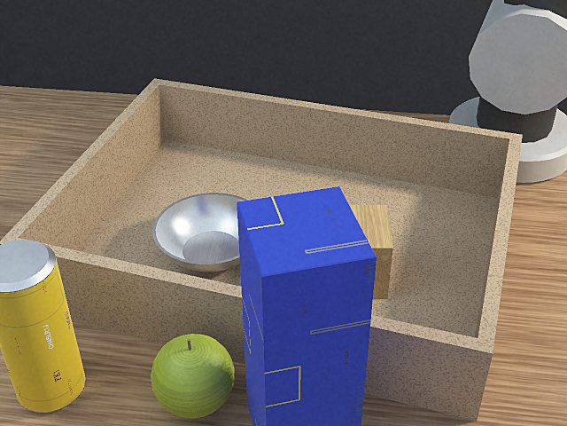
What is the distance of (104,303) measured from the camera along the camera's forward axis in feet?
2.084

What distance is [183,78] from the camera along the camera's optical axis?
4.039 ft

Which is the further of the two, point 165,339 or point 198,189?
point 198,189

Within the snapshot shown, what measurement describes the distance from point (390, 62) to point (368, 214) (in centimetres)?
54.2

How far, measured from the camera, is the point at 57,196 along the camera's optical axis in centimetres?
68.5

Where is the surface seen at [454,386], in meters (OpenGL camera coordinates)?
(0.126, -0.128, -0.566)

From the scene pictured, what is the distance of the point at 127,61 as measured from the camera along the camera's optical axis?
4.025ft

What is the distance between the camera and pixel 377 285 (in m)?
0.670

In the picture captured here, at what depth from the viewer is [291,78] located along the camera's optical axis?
1.204 metres

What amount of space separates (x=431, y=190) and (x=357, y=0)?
1.371 feet

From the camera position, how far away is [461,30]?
111.8 cm

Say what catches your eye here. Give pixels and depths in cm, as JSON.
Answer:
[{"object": "box", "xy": [305, 308], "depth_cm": 44.3}, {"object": "can", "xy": [37, 328], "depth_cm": 53.3}]

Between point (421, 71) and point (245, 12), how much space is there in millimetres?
279

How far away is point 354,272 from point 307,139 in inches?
16.13

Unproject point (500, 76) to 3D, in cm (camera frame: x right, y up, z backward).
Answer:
(21.7, 13.6, -76.7)

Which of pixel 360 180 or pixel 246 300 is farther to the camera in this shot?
pixel 360 180

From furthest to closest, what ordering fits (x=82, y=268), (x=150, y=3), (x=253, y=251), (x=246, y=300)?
(x=150, y=3) → (x=82, y=268) → (x=246, y=300) → (x=253, y=251)

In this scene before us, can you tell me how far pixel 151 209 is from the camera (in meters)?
0.786
